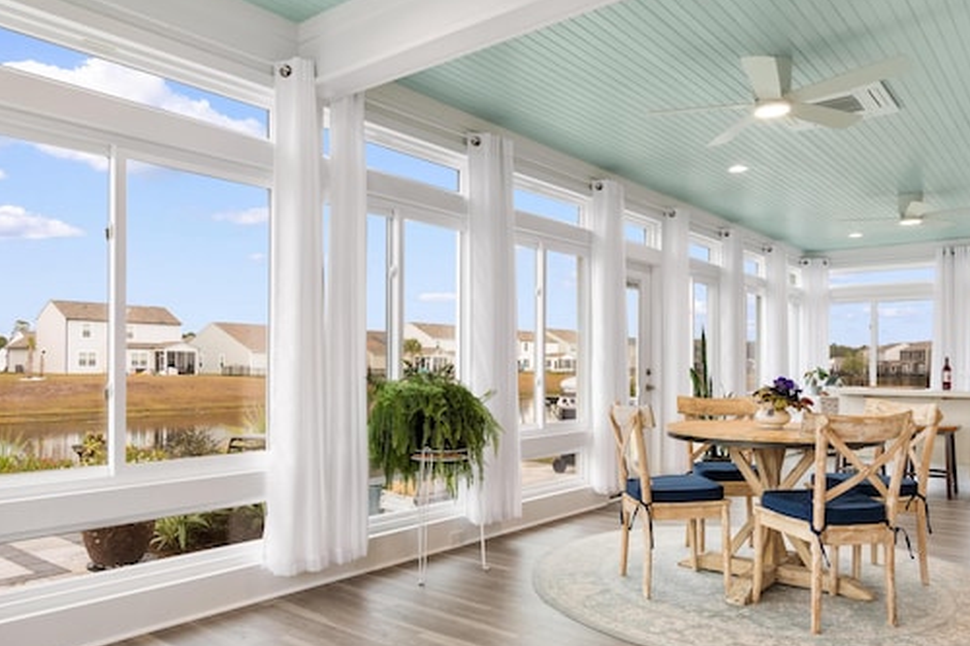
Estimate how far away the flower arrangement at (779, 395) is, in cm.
432.0
